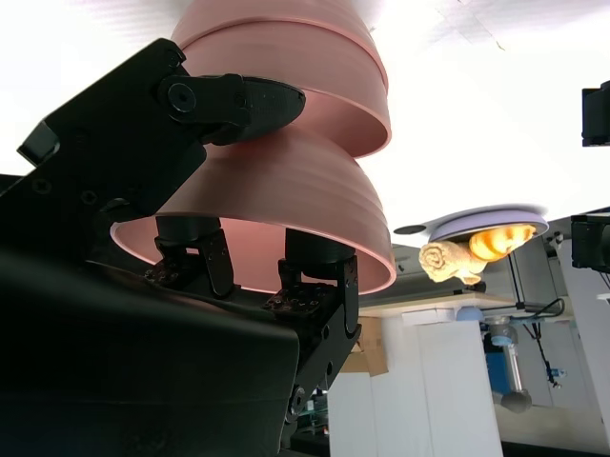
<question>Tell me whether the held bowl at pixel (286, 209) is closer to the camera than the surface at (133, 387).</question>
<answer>Nope.</answer>
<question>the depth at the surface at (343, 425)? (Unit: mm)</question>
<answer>It's roughly 2247 mm from the lens.</answer>
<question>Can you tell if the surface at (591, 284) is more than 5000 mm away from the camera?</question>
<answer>Nope.</answer>
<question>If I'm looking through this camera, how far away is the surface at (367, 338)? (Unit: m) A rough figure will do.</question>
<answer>Maybe 2.09 m.</answer>
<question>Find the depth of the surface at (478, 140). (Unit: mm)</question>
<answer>The camera is 385 mm from the surface at (478, 140).</answer>
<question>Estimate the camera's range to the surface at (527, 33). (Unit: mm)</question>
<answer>About 247 mm from the camera.</answer>
